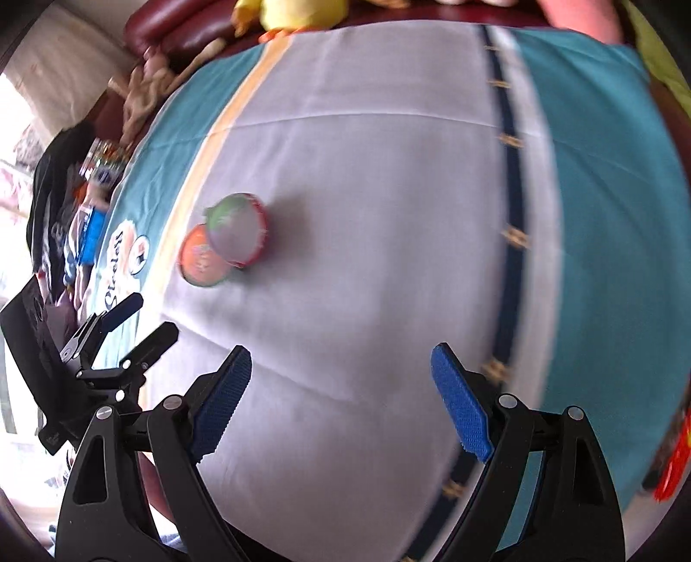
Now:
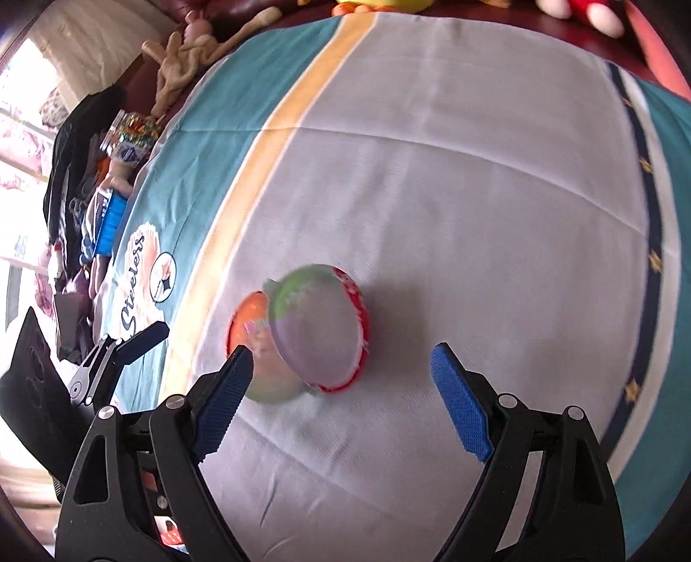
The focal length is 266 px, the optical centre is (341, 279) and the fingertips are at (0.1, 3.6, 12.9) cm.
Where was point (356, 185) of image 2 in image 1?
[265, 151]
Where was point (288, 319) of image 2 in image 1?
[219, 233]
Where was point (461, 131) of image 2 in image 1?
[332, 102]
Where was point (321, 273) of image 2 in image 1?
[237, 199]
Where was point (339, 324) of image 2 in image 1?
[247, 223]
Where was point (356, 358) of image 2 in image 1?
[259, 240]
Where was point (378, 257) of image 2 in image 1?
[276, 186]
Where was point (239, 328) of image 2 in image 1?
[188, 251]
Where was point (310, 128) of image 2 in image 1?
[239, 126]
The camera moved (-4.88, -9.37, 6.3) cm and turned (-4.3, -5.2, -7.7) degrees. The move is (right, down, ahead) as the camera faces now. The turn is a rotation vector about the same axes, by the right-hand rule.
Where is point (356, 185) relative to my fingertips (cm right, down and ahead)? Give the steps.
In image 1: (265, 151)
Lens distortion: too large to triangulate
Depth ~ 17.9 cm
Right of the camera ~ 1.0 cm
Down from the camera ~ -6.6 cm
From the fingertips = (right, down, depth) - fingertips = (1.0, -6.6, 17.9) - (0.1, 3.6, 12.9) = (0.9, -10.2, 5.0) cm
If I closed now, would that point be between the fingertips? no
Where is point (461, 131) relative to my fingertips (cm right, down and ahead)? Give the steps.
In image 1: (332, 102)
Lens distortion: too large to triangulate
Depth ~ 15.6 cm
Right of the camera ~ 8.6 cm
Down from the camera ~ -10.7 cm
From the fingertips = (right, down, depth) - fingertips = (8.6, -10.7, 15.6) - (0.1, 3.6, 12.9) = (8.5, -14.3, 2.7) cm
If I closed now, would that point be between the fingertips? no
